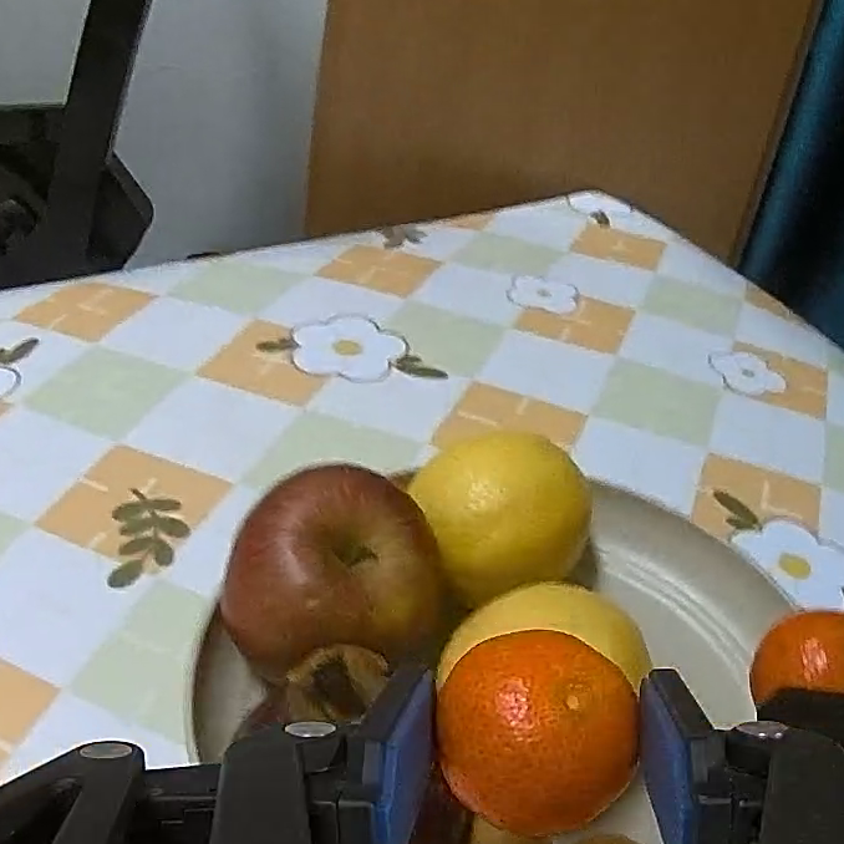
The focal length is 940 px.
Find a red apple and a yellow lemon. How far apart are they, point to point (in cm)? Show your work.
Red apple: pixel (332, 557), depth ≈ 24.4 cm
Yellow lemon: pixel (504, 499), depth ≈ 28.3 cm
Offset in the image plane ≈ 4.7 cm
Depth offset = 28.3 − 24.4 = 3.9 cm
Straight-line distance = √(offset in the image plane² + depth offset²) = √(4.7² + 3.9²) = 6.1 cm
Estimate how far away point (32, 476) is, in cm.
32.3
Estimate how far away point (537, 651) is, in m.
0.149
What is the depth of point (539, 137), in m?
0.609
